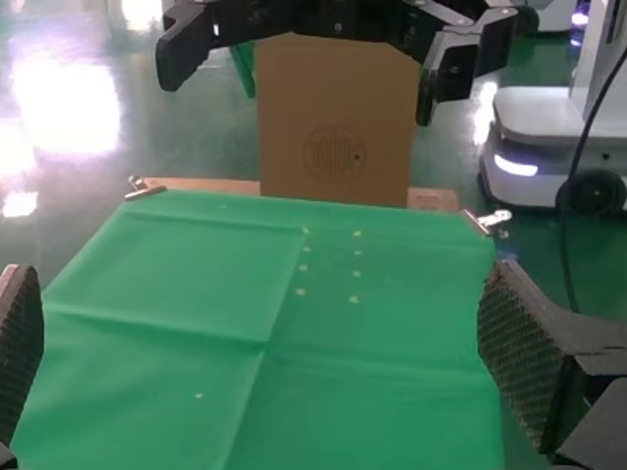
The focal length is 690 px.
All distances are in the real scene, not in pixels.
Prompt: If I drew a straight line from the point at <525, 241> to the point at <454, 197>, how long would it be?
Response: 11 in.

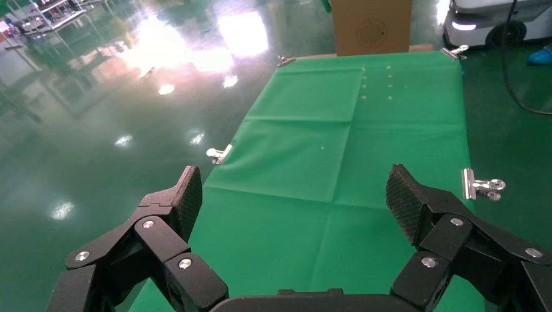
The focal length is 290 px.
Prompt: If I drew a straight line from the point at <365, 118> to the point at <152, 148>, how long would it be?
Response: 69 in.

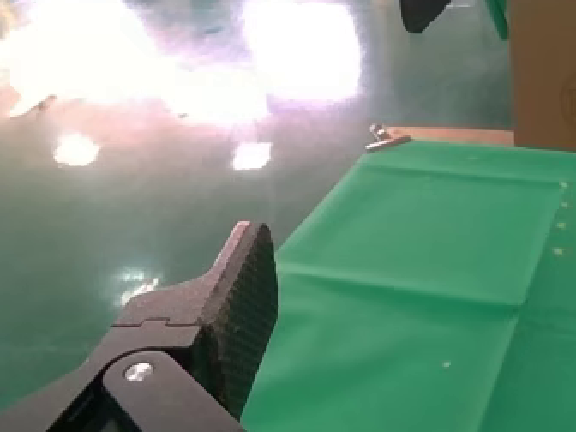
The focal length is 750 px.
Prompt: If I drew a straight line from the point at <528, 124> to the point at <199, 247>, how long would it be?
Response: 43 in.

